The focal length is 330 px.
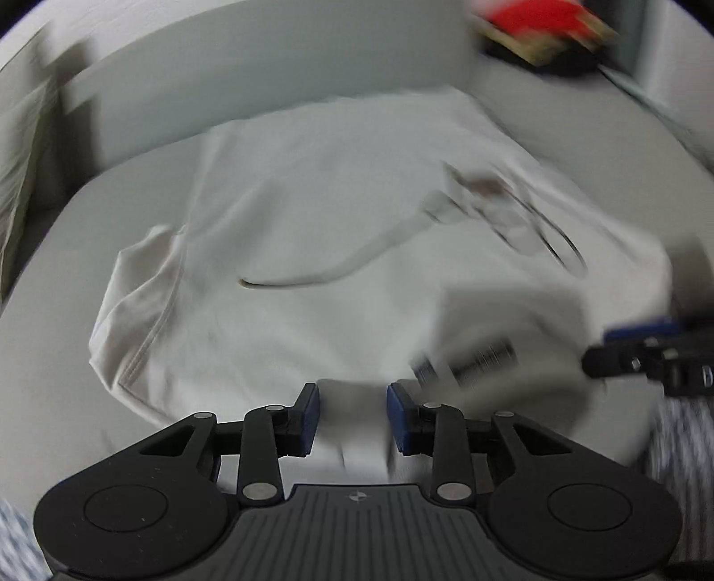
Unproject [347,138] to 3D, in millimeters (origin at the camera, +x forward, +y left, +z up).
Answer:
(355, 15, 211)

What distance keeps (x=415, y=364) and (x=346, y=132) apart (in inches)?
12.85

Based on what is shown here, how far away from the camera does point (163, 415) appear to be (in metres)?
0.153

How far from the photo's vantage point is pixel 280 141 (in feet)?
1.187

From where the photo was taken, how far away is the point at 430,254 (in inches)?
8.35

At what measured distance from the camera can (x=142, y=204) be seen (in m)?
0.314

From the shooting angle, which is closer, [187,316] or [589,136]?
[187,316]

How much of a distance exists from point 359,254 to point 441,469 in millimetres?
168

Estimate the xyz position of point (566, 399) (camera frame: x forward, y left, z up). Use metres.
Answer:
(0.146, -0.108, -0.043)

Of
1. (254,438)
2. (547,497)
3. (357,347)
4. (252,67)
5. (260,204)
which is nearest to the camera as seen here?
(547,497)

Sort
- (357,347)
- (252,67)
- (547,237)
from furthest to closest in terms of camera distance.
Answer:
1. (252,67)
2. (547,237)
3. (357,347)

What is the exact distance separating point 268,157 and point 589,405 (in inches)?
14.90

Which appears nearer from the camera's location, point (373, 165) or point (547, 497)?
point (547, 497)

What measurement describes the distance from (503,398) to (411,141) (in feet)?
1.037

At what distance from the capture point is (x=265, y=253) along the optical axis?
226mm

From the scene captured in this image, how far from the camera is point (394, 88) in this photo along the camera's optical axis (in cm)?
47.6

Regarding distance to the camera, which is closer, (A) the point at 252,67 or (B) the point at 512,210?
(B) the point at 512,210

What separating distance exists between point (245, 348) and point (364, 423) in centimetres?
7.8

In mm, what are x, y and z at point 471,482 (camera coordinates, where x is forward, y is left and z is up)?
(63, -24, -36)

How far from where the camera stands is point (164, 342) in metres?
0.177

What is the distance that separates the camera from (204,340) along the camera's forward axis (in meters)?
0.179

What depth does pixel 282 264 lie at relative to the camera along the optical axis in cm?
21.7

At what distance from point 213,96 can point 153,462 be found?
61.5cm
